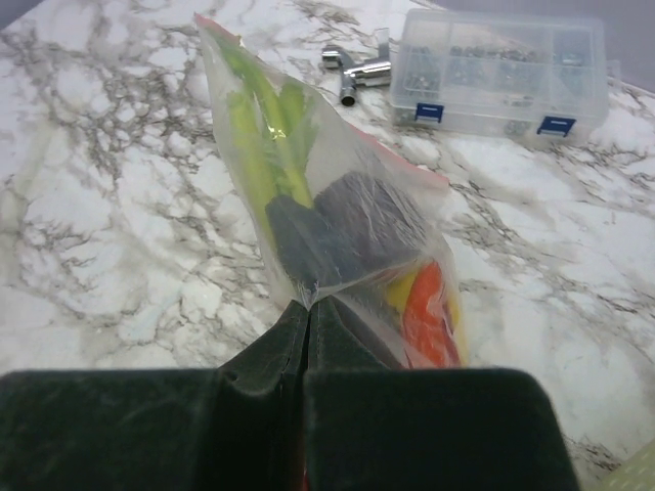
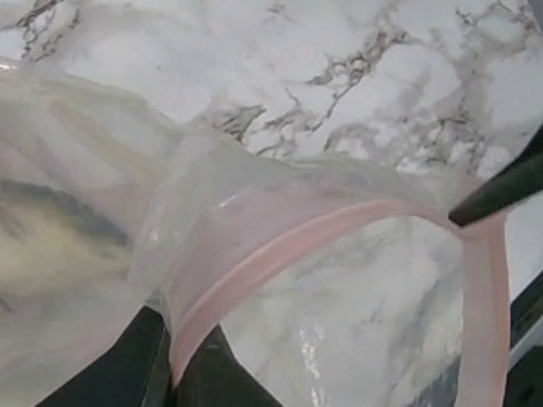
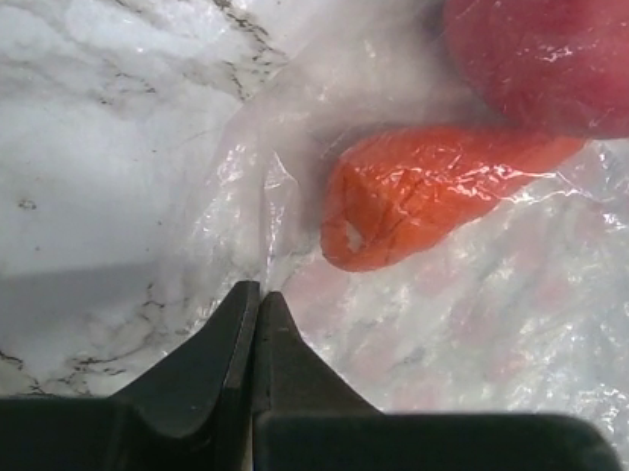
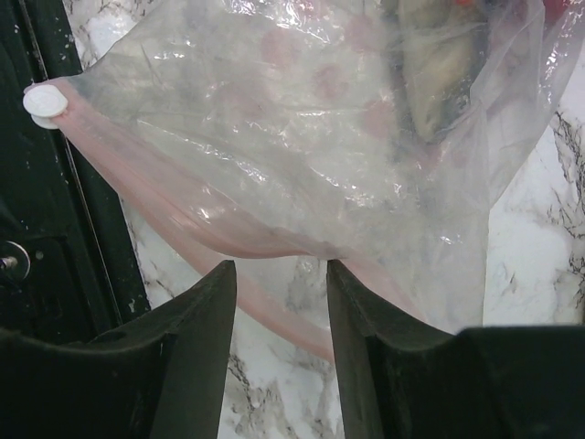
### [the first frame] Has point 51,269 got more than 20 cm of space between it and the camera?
Yes

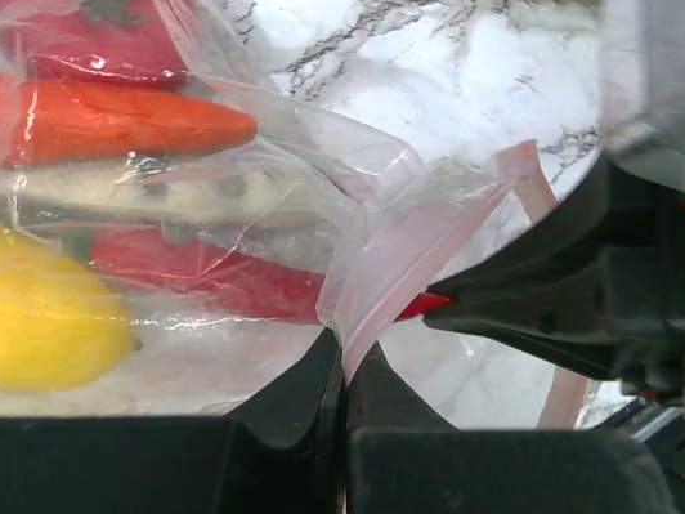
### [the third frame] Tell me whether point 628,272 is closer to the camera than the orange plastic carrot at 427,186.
No

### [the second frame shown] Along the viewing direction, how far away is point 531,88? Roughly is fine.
58 cm

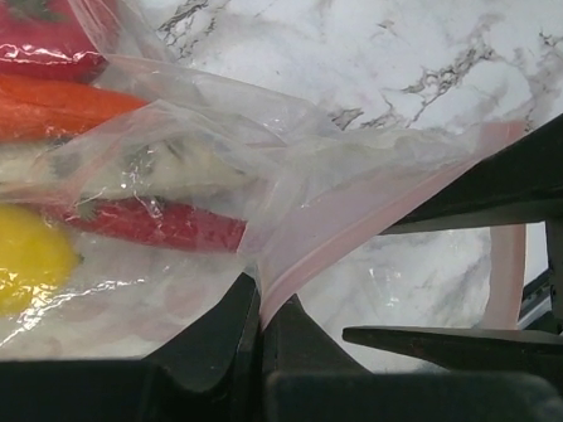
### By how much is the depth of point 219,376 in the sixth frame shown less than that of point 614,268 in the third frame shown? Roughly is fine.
21 cm

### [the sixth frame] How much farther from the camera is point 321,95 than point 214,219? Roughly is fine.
5 cm

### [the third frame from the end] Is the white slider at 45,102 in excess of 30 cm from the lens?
No

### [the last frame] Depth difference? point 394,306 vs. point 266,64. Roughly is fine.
6 cm

